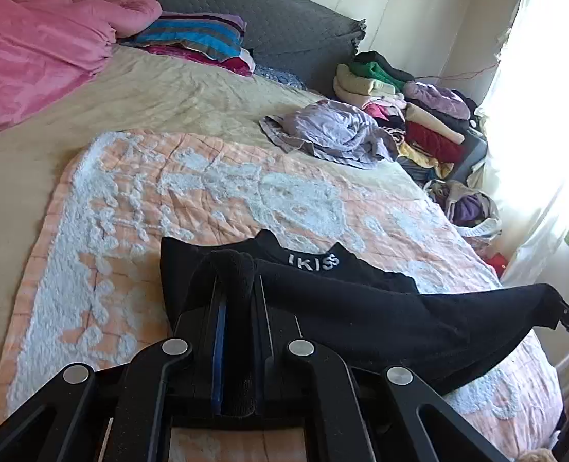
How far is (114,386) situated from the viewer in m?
0.062

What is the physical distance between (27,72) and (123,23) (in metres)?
0.981

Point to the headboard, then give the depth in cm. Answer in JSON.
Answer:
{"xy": [226, 1], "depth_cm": 158.2}

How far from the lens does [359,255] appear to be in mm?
540

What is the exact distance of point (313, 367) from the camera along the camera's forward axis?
0.229 ft

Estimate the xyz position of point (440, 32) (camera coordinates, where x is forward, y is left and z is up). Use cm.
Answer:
(216.7, -146.9, 169.2)

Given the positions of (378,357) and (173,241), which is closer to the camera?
(378,357)

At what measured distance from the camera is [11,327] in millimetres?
190

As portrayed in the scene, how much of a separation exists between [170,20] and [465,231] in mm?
1993

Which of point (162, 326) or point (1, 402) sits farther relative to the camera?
point (162, 326)

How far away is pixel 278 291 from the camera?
17.3 cm

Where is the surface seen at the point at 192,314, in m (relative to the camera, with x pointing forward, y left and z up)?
(0.090, 0.027, -0.025)

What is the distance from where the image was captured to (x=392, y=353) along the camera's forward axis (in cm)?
17.4

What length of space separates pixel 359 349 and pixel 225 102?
1002 mm

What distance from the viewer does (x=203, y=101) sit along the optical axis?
912 mm

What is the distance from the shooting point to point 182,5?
1512 millimetres

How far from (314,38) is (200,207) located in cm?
189.6

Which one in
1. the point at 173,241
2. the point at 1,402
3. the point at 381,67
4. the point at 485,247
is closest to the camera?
the point at 1,402
